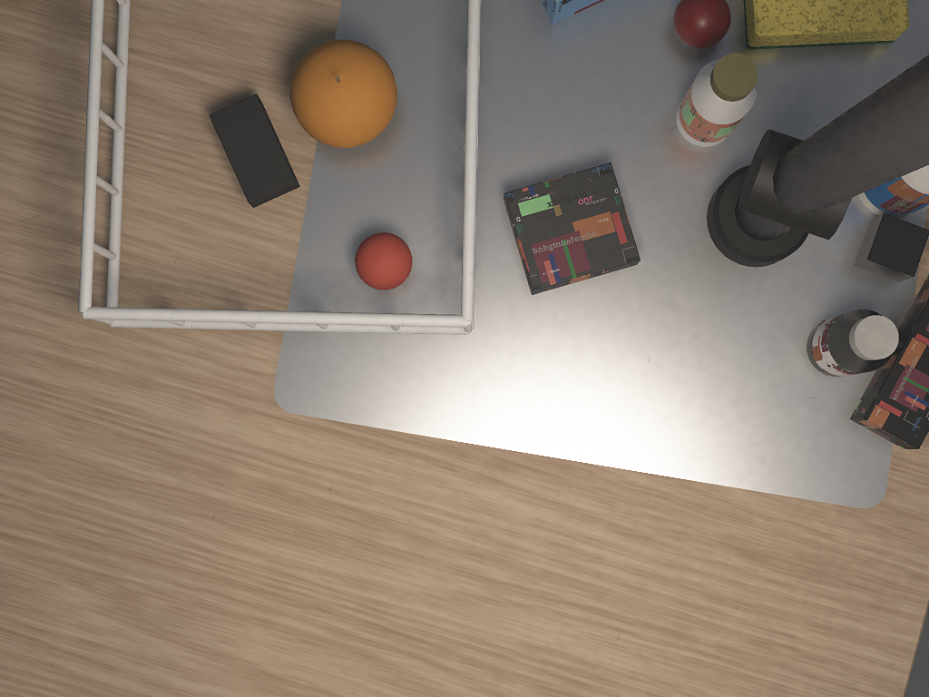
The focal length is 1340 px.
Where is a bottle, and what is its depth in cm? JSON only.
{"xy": [852, 343], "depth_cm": 91.3}
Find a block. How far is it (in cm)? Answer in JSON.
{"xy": [892, 248], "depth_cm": 97.8}
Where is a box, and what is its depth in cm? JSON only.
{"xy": [254, 151], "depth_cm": 100.0}
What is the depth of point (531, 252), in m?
0.990
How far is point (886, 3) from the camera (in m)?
0.990
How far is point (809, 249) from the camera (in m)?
1.015
